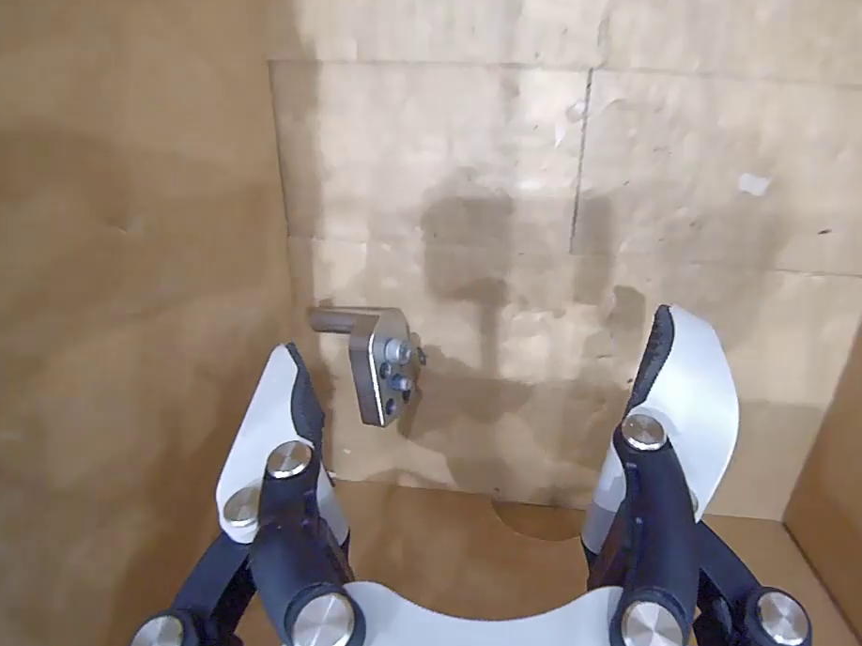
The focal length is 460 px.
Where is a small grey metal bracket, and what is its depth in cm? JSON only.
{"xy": [382, 376], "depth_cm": 16.6}
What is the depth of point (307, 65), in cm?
15.3
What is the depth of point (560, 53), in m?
0.145
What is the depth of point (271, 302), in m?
0.170
